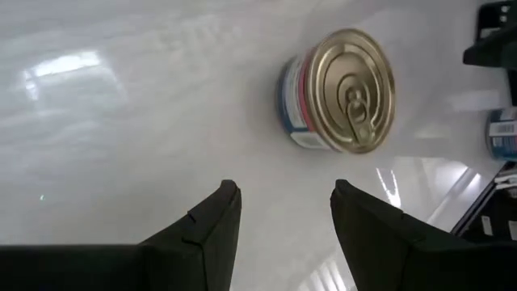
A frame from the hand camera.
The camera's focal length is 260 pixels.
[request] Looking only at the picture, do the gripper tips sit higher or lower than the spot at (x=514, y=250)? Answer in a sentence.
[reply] The gripper tips are higher in the picture.
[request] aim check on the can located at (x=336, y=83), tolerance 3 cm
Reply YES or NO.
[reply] NO
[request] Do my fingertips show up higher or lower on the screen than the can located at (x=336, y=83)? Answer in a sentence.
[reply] The fingertips are lower in the camera image.
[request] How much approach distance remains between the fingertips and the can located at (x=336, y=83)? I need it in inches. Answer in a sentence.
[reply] Measured along the approach axis, the fingertips are short of the can located at (x=336, y=83) by 2.9 in.
